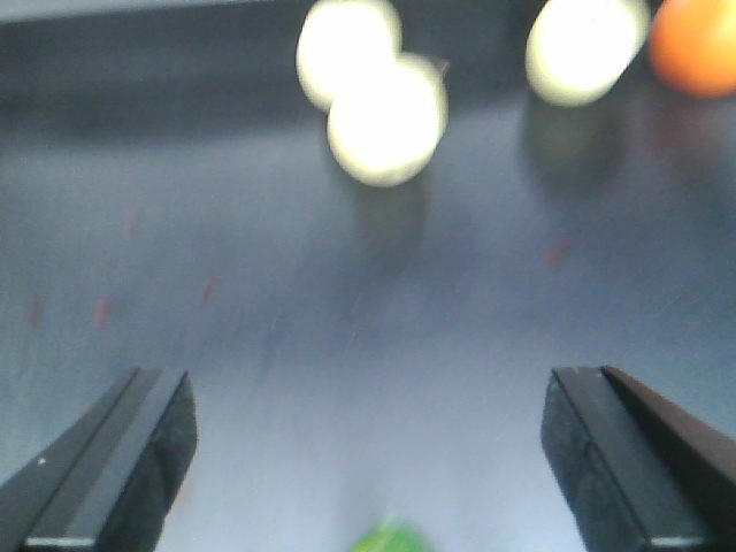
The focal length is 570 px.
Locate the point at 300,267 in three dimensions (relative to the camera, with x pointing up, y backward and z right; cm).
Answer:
(-0.7, -38.9, -4.4)

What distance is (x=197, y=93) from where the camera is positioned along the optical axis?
0.498 m

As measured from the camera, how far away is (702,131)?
429mm

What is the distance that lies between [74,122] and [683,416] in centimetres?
51.6

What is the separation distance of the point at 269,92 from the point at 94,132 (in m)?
0.148

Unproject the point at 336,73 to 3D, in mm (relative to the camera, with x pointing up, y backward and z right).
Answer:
(143, -443, -22)

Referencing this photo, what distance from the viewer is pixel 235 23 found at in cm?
52.6

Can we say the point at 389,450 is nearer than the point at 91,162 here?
Yes

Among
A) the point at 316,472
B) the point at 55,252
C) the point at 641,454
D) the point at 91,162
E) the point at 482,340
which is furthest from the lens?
the point at 91,162

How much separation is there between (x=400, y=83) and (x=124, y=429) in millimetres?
334

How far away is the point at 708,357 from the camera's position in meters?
0.332

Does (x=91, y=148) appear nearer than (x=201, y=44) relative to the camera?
Yes

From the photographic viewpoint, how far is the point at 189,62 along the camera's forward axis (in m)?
0.522

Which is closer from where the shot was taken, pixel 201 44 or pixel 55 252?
pixel 55 252

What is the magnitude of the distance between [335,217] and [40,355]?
210mm

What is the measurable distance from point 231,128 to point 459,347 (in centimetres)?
26.4

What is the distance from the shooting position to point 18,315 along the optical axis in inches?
15.07

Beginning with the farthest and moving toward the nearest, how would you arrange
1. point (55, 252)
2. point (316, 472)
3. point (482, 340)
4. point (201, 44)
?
point (201, 44) → point (55, 252) → point (482, 340) → point (316, 472)

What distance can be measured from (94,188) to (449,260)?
0.277 metres

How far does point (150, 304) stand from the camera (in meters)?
0.381

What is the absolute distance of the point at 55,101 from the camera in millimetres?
504

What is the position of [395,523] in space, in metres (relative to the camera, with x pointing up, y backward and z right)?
(-0.137, -0.295, 0.015)

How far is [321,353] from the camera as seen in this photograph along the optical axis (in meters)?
0.352
